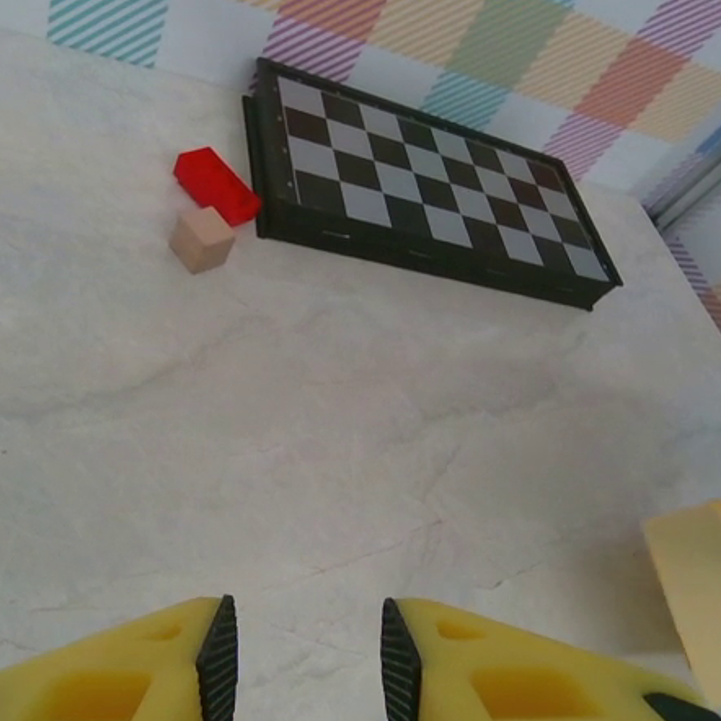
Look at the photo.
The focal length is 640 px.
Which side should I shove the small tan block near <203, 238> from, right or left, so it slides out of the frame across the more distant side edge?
left
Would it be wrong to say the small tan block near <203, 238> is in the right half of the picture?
yes
